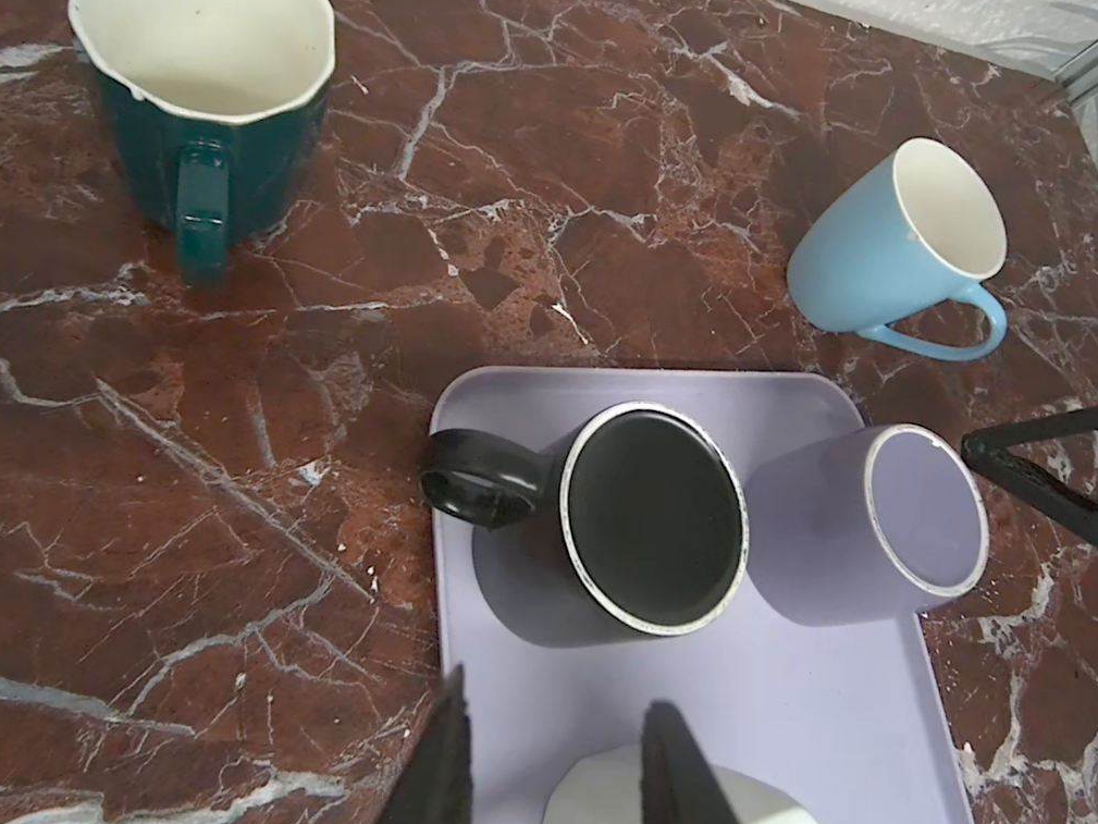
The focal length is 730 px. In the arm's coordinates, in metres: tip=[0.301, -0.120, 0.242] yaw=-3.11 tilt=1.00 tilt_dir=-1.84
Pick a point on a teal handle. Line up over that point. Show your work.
Teal handle: pixel (201, 165)
Going straight down, the gripper lands at: (309, 733)
Offset right in the image ≈ -0.072 m
Offset up in the image ≈ 0.161 m
Image right, in the arm's axes = (cos(yaw), sin(yaw)) = (cos(-3.11), sin(-3.11)) = (-1.000, -0.032)
Image up, in the arm's axes = (-sin(yaw), cos(yaw)) = (0.032, -1.000)
Move = offset right × image right + offset up × image up = -0.072 × (-1.000, -0.032) + 0.161 × (0.032, -1.000) = (0.077, -0.159) m
New position = tip + move = (0.301, -0.120) + (0.077, -0.159) = (0.378, -0.279) m
Distance to move = √(0.077² + (-0.159)²) = 0.177 m
Lined up before moving (within 0.02 m)? 0.177 ≥ 0.02, so no
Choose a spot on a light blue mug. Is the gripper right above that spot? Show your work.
Light blue mug: pixel (904, 247)
Going straight down, the gripper lands at: (309, 733)
Offset right in the image ≈ 0.265 m
Offset up in the image ≈ 0.216 m
Image right, in the arm's axes = (cos(yaw), sin(yaw)) = (cos(-3.11), sin(-3.11)) = (-1.000, -0.032)
Image up, in the arm's axes = (-sin(yaw), cos(yaw)) = (0.032, -1.000)
Move = offset right × image right + offset up × image up = 0.265 × (-1.000, -0.032) + 0.216 × (0.032, -1.000) = (-0.258, -0.224) m
New position = tip + move = (0.301, -0.120) + (-0.258, -0.224) = (0.043, -0.344) m
Distance to move = √((-0.258)² + (-0.224)²) = 0.342 m
Lined up (within 0.02 m)? 0.342 ≥ 0.02, so no
